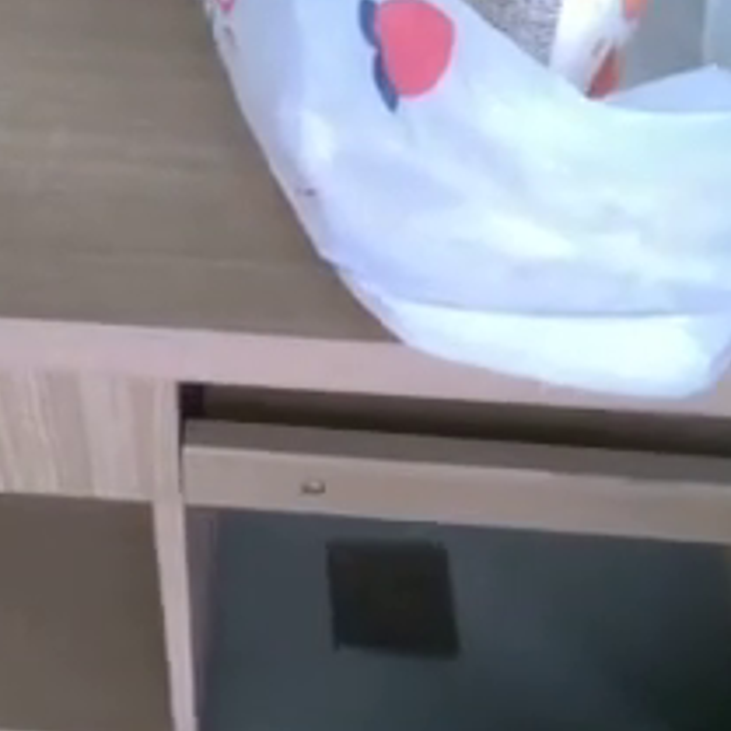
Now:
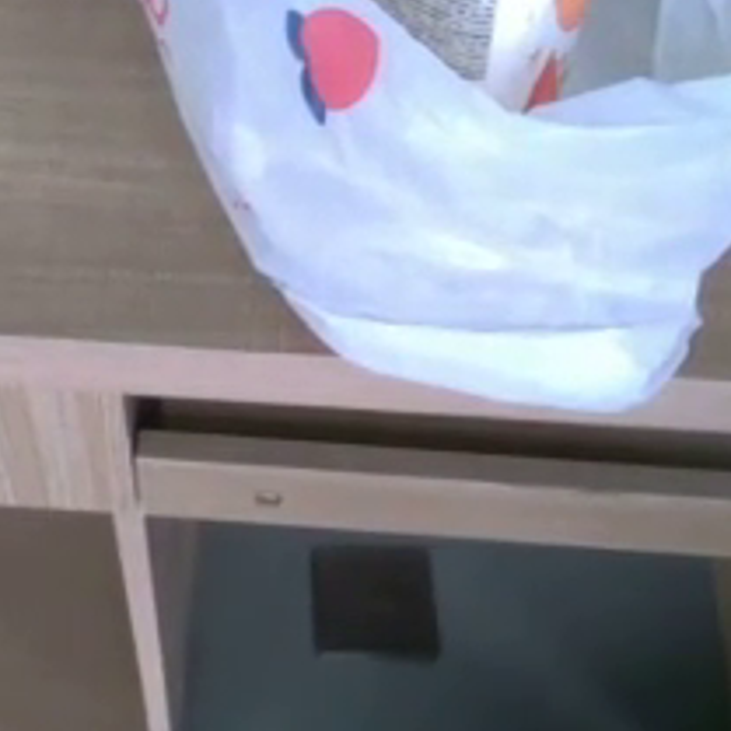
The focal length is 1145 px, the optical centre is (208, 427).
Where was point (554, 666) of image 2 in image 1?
[571, 660]
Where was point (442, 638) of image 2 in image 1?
[460, 633]
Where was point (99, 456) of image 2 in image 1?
[146, 445]
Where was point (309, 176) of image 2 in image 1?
[380, 162]
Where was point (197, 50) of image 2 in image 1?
[264, 38]
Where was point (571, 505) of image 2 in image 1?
[615, 495]
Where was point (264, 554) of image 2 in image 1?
[284, 548]
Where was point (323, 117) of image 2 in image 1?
[395, 103]
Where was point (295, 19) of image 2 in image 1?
[368, 5]
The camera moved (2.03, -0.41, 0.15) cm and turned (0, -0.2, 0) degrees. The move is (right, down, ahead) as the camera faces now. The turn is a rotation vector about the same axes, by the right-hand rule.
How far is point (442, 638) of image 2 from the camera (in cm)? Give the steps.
In image 1: (460, 633)
Lens distortion: small
Corrected for the turn = (460, 633) rotated by (0, 0.2, 0) degrees = (464, 633)
Parallax in x = 464 - 442 = 22 px
Pixels from centre = 464 - 208 = 256 px
Depth = (focal length * move right - pixels from centre * move ahead) / parallax = (1145 * 2.03 - 256 * 0.15) / 22 = (2324.35 - 38.4) / 22 = 2285.95 / 22 = 103.9 cm
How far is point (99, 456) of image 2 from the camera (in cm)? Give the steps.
In image 1: (146, 445)
Lens distortion: small
Corrected for the turn = (146, 445) rotated by (0, 0.2, 0) degrees = (150, 445)
Parallax in x = 150 - 99 = 51 px
Pixels from centre = 150 - 208 = -58 px
Depth = (focal length * move right - pixels from centre * move ahead) / parallax = (1145 * 2.03 - (-58) * 0.15) / 51 = (2324.35 - (-8.7)) / 51 = 2333.05 / 51 = 45.7 cm
